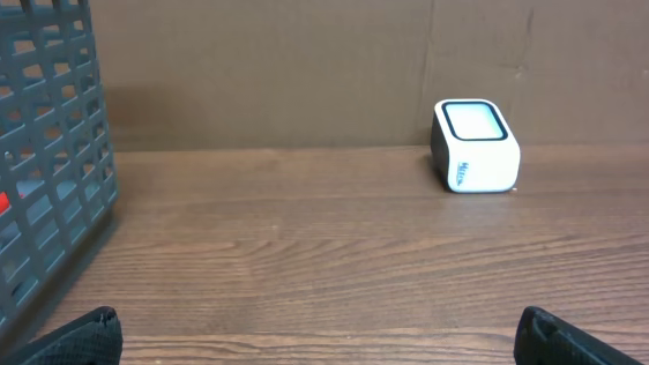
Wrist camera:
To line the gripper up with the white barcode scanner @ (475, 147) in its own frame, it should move 20.0 cm to the right and 7.8 cm down.
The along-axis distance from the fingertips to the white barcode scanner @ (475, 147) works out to 37.1 cm.
